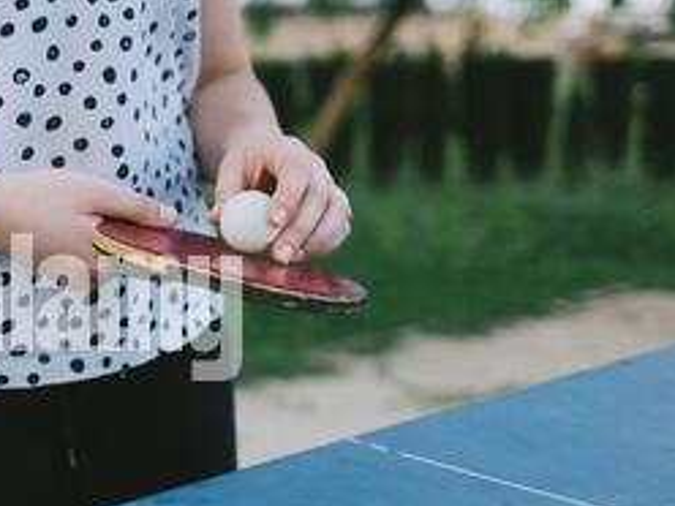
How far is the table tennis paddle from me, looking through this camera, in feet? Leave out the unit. 4.3
